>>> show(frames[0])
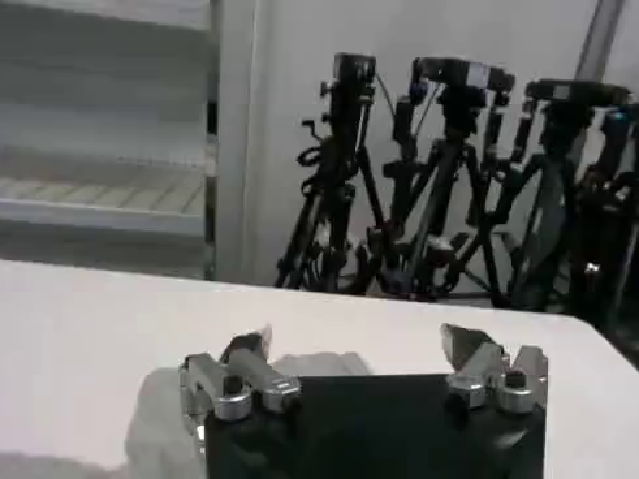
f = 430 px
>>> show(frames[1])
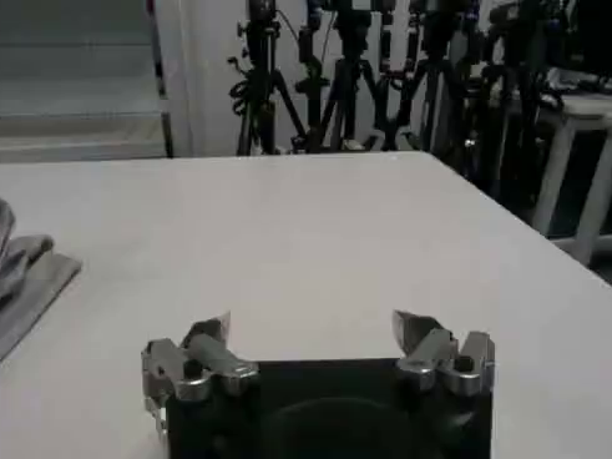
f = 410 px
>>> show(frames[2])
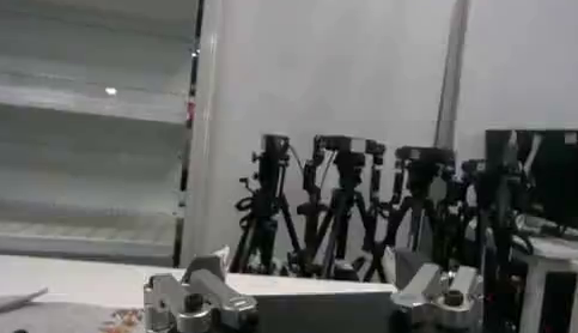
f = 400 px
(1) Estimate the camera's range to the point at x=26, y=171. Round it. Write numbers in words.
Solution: One hundred thirty-seven centimetres
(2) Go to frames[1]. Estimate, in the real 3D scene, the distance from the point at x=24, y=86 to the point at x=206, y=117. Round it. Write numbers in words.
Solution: Fifty-six centimetres
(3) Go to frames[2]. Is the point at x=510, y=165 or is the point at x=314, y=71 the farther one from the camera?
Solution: The point at x=314, y=71
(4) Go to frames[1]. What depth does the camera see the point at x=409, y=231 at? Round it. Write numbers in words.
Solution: Forty-five centimetres
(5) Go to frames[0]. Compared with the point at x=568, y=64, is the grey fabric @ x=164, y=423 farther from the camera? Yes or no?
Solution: No
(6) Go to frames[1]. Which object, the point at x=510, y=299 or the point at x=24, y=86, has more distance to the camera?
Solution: The point at x=24, y=86
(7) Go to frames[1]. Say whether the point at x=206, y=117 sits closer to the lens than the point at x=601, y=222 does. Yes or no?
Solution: No
